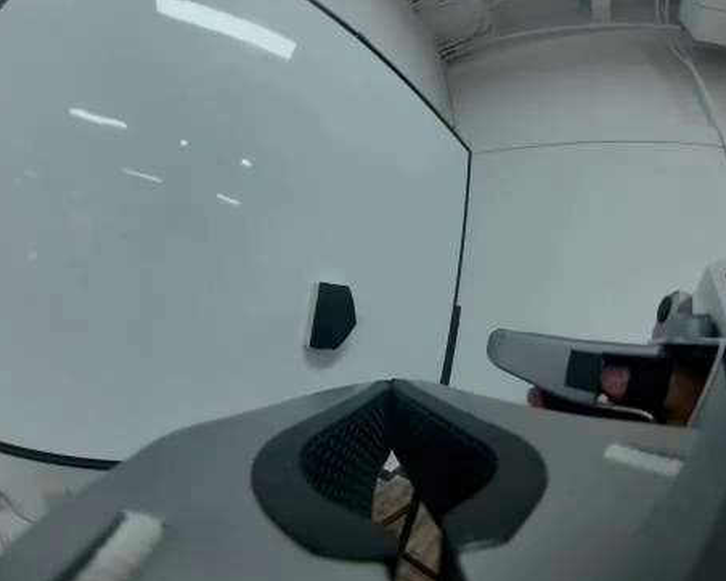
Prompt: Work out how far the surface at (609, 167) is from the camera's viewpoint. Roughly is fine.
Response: 32 in

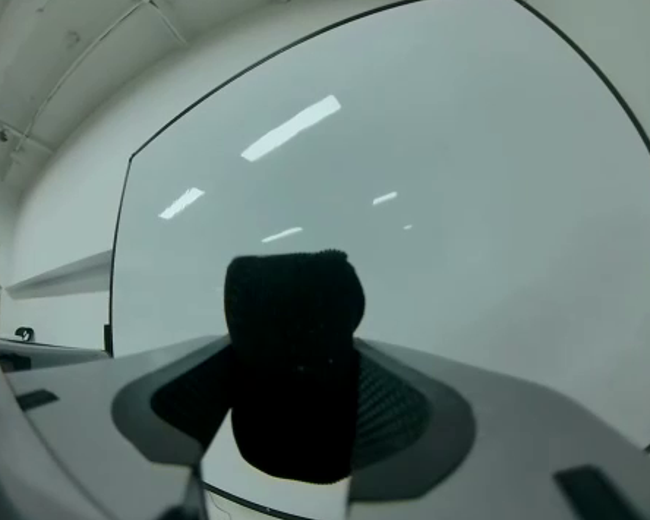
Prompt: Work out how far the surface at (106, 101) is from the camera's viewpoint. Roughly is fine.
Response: 43 in

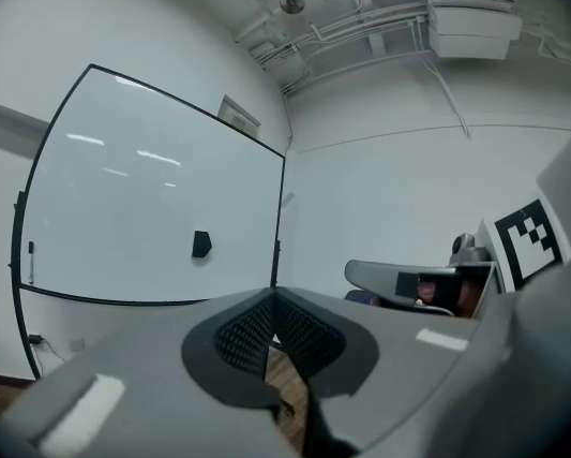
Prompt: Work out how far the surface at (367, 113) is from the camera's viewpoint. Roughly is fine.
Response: 53 in

